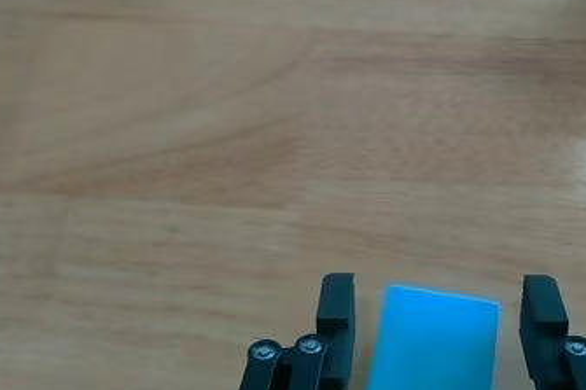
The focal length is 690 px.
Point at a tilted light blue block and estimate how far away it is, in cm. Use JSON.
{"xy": [434, 355], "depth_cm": 17.2}
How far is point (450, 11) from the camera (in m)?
0.267
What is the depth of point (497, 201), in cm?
22.6
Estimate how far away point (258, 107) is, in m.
0.248
